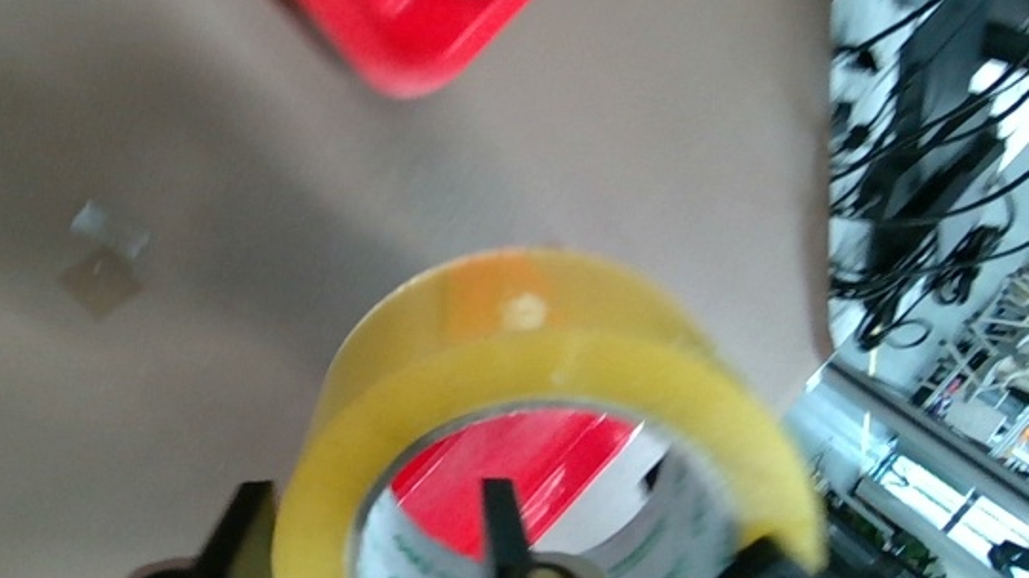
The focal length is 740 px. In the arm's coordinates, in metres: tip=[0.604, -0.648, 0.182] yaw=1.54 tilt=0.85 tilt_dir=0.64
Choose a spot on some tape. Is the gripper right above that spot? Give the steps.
Tape: pixel (506, 331)
Spot straight below the gripper: (114, 148)
Error right in the picture ≈ 0.027 m
Error up in the picture ≈ 0.050 m (measured parallel to the ground, though from here the point appears below the landing spot)
Picture right, in the arm's axes = (cos(yaw), sin(yaw)) = (cos(1.54), sin(1.54)) = (0.031, 1.000)
Picture up, in the arm's axes = (-sin(yaw), cos(yaw)) = (-1.000, 0.031)
Move = error right × picture right + error up × picture up = 0.027 × (0.031, 1.000) + 0.050 × (-1.000, 0.031) = (-0.049, 0.029) m
Target = tip + move = (0.604, -0.648) + (-0.049, 0.029) = (0.555, -0.619) m
Distance to move = √((-0.049)² + 0.029²) = 0.057 m
Lined up (within 0.02 m)? 0.057 ≥ 0.02, so no
